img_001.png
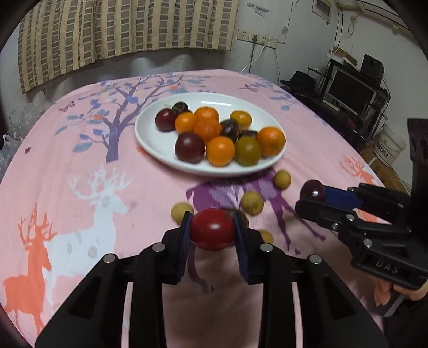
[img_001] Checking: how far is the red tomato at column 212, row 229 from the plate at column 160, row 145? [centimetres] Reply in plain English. From the red tomato at column 212, row 229 to the plate at column 160, row 145 it is 18.3 centimeters.
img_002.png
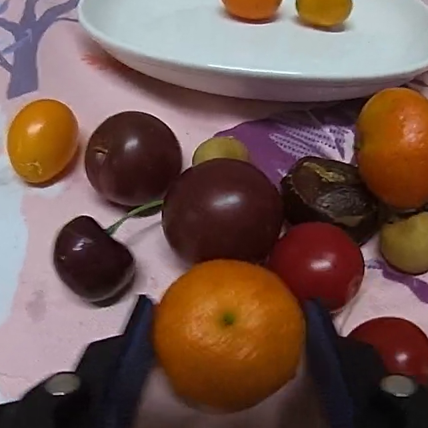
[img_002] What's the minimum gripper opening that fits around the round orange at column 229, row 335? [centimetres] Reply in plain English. For the round orange at column 229, row 335, the width is 4.1 centimeters.
